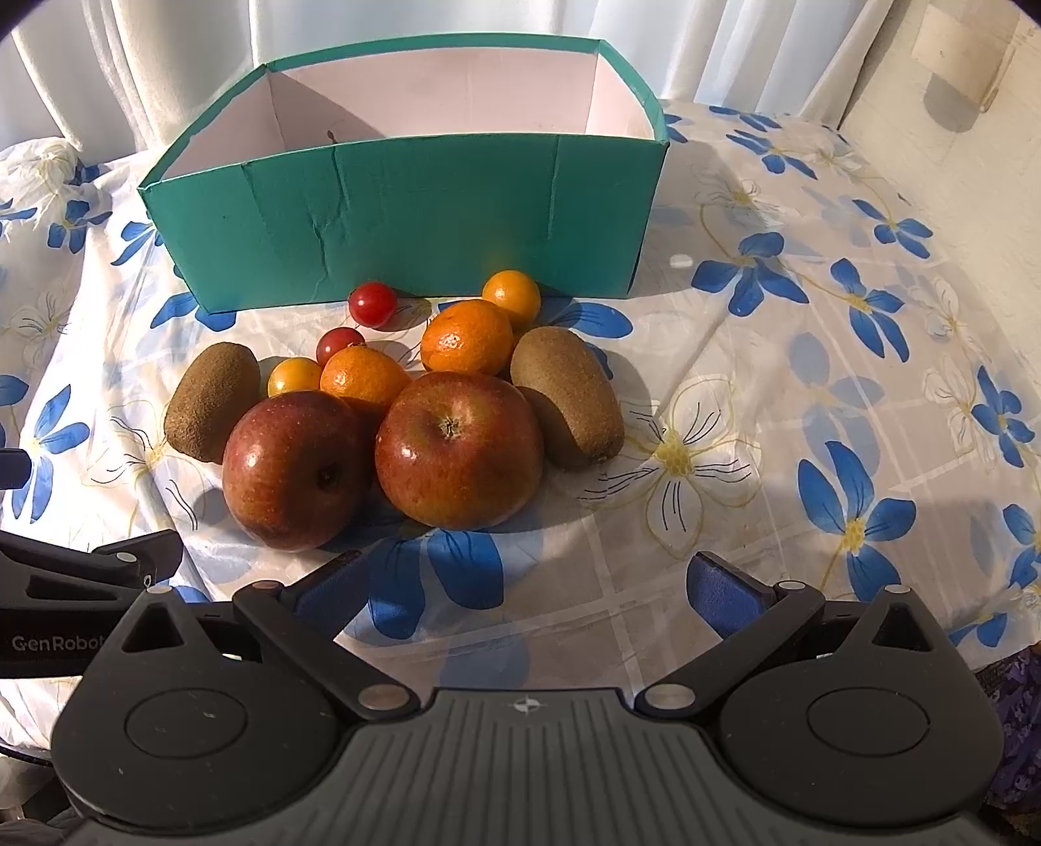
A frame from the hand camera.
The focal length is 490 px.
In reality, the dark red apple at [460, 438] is 6.3 centimeters wide.
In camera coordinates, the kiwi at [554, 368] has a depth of 21.3 centimeters.
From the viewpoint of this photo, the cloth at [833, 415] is 25.0 centimeters away.
